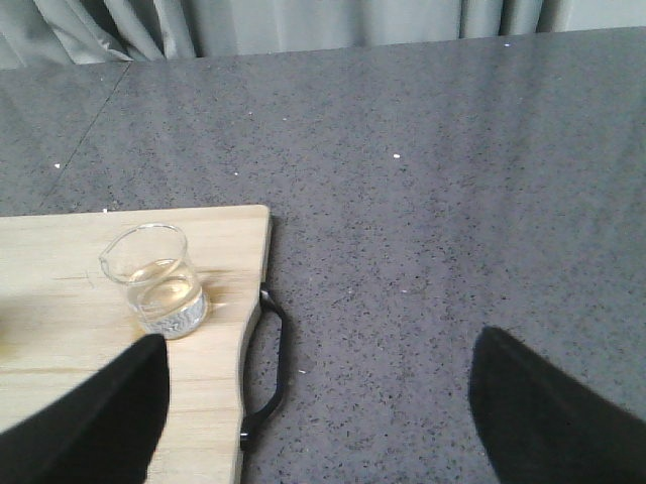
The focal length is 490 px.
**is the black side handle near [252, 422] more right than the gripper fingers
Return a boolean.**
false

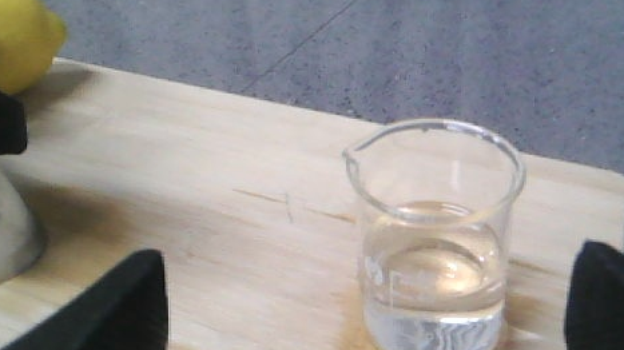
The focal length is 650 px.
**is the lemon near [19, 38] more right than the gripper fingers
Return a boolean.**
false

